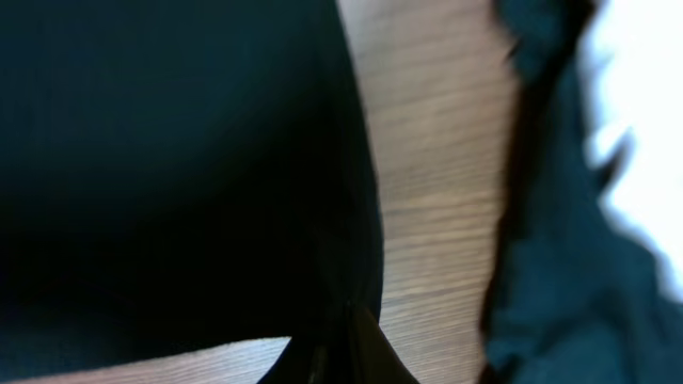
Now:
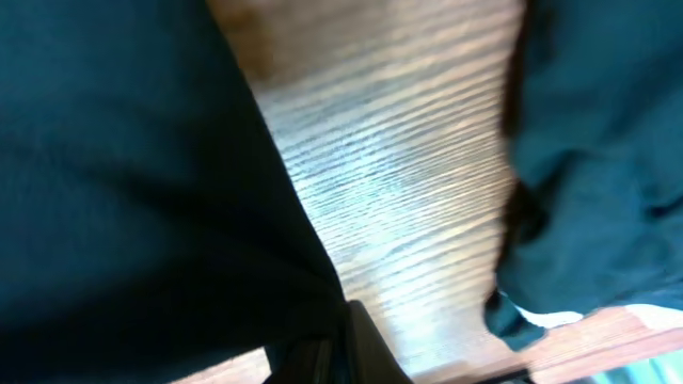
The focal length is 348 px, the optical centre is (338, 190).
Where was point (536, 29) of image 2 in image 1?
[498, 284]
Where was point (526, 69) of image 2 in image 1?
[493, 303]
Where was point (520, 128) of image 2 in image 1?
[489, 333]
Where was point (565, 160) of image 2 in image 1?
[514, 357]
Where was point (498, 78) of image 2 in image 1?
[478, 300]
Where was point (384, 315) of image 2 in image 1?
out of view
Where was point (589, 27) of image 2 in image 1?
[522, 296]
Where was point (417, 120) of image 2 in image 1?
[430, 316]
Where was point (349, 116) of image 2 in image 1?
[391, 310]
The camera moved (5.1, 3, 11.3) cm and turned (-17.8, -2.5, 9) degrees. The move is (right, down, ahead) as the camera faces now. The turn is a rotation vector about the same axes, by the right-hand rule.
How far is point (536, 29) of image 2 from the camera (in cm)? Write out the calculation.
Same point in image 1: (498, 284)
Lens distortion: small
With the camera's turn undone = (498, 284) rotated by (17.8, 2.5, -9) degrees = (517, 148)
Parallax in y = 148 - 29 = 119 px
Pixels from centre = 148 - 190 = -42 px
Depth = (focal length * move down - pixels from centre * move ahead) / parallax = (348 * 3 - (-42) * 11.3) / 119 = (1044 - (-474.6)) / 119 = 1518.6 / 119 = 12.8 cm
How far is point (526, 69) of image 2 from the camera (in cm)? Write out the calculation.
Same point in image 1: (493, 303)
Lens distortion: small
With the camera's turn undone = (493, 303) rotated by (17.8, 2.5, -9) degrees = (512, 167)
Parallax in y = 167 - 69 = 98 px
Pixels from centre = 167 - 190 = -23 px
Depth = (focal length * move down - pixels from centre * move ahead) / parallax = (348 * 3 - (-23) * 11.3) / 98 = (1044 - (-259.9)) / 98 = 1303.9 / 98 = 13.3 cm
